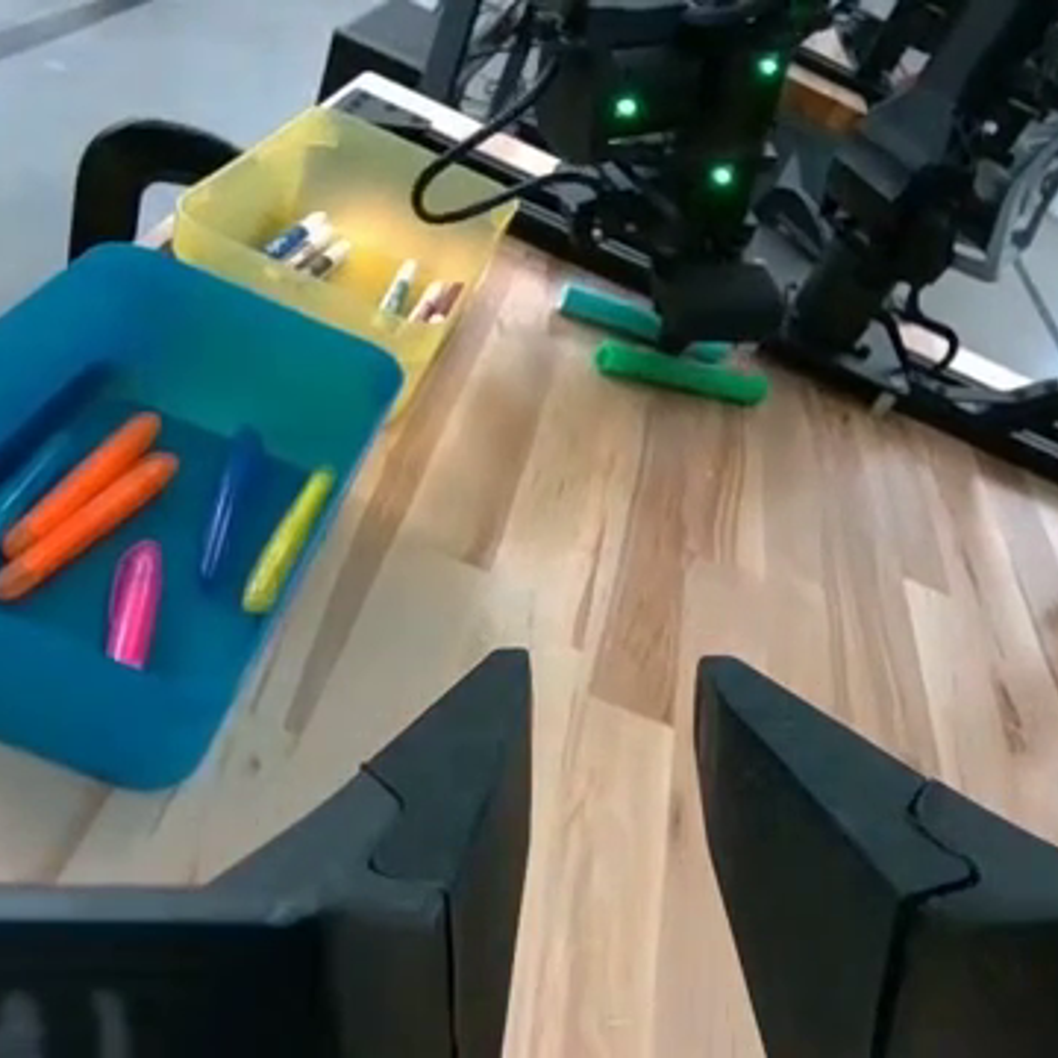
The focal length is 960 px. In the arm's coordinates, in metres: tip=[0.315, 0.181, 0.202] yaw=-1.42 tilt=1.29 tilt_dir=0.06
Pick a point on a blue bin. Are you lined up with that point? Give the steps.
Blue bin: pixel (80, 504)
Spot straight below the gripper: below the picture
Gap right in the picture ≈ -0.135 m
Gap up in the picture ≈ 0.204 m
Picture right, in the arm's axes = (cos(yaw), sin(yaw)) = (cos(-1.42), sin(-1.42)) = (0.150, -0.989)
Picture up, in the arm's axes = (-sin(yaw), cos(yaw)) = (0.989, 0.150)
Move = gap right × picture right + gap up × picture up = -0.135 × (0.150, -0.989) + 0.204 × (0.989, 0.150) = (0.182, 0.164) m
Goal = tip + move = (0.315, 0.181) + (0.182, 0.164) = (0.497, 0.345) m
Length of the move = √(0.182² + 0.164²) = 0.245 m
Lined up (within 0.02 m)? 0.245 ≥ 0.02, so no
